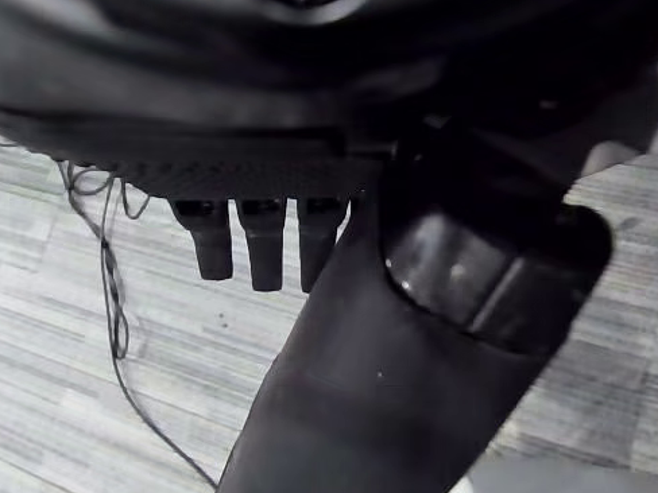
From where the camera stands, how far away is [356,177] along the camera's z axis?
7.1cm

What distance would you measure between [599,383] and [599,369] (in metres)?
0.018

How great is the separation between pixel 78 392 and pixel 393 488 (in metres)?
0.798

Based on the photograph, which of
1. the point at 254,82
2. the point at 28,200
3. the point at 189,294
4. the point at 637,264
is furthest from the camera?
the point at 28,200

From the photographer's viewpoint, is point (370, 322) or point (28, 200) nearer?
point (370, 322)

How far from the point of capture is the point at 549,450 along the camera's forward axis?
0.541m

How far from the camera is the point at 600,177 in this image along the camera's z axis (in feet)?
2.035

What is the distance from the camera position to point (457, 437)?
0.065 m

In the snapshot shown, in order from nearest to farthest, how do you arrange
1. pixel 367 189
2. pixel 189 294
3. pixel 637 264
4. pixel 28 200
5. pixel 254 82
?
pixel 254 82, pixel 367 189, pixel 637 264, pixel 189 294, pixel 28 200

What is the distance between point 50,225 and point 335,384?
2.951 feet

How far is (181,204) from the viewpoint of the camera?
0.378 ft

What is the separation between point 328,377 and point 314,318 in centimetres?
1.1

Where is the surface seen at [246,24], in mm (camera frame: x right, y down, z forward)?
(-9, -23, 44)

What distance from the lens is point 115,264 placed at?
0.736m

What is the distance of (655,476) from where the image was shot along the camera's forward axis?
51.0cm

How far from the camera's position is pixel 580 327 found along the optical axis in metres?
0.573

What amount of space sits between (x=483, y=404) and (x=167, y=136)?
0.196ft

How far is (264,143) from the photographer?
0.189ft

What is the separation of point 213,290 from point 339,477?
642 millimetres

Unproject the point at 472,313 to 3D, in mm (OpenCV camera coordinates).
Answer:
(19, 9, 54)

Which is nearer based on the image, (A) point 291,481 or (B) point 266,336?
(A) point 291,481

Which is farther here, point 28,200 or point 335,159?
point 28,200

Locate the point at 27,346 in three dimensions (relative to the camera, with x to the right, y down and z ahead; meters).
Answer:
(-0.562, 0.187, 0.734)
